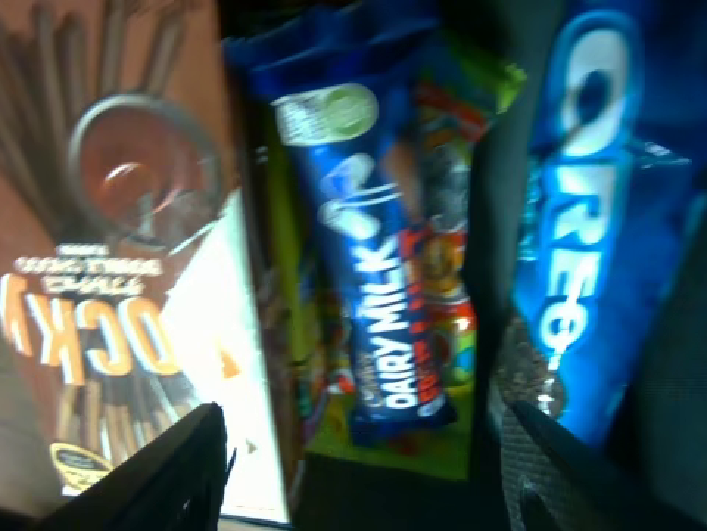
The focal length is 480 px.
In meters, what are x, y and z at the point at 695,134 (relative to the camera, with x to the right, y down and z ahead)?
(0.077, -0.029, 0.106)

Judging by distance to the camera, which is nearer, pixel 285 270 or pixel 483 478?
pixel 285 270

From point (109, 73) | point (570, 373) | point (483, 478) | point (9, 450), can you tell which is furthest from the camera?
point (9, 450)

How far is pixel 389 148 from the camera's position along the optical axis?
0.336ft

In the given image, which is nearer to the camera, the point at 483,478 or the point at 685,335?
the point at 685,335

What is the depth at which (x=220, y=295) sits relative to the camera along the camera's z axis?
0.109 meters

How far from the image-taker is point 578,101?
11.8 cm

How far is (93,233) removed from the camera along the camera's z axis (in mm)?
104

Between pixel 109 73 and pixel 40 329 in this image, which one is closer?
pixel 109 73

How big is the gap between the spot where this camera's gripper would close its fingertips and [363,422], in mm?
76

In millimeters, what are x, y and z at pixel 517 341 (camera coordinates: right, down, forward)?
(54, 25, 157)

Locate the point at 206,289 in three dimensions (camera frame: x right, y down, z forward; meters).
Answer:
(-0.033, 0.005, 0.108)

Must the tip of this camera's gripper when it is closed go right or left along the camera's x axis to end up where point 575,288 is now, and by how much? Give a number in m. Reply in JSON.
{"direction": "right", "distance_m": 0.062}

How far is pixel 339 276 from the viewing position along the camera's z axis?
0.123m

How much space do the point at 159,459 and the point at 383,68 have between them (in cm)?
8.1

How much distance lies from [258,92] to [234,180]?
0.061 feet

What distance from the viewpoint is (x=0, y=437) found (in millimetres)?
348

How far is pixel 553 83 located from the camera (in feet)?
0.414

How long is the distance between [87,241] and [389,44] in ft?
0.253

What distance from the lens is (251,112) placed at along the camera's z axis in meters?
0.104

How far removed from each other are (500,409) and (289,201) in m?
0.110

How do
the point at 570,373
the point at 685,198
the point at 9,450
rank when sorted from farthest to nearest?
1. the point at 9,450
2. the point at 570,373
3. the point at 685,198

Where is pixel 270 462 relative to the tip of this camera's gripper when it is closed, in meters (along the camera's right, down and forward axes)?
(-0.024, 0.020, 0.037)

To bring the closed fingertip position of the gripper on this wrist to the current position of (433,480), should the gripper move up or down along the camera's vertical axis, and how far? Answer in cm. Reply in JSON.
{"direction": "down", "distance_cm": 4.7}

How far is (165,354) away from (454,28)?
123 mm

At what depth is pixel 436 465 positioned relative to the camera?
18.0 centimetres

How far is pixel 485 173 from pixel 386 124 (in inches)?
2.91
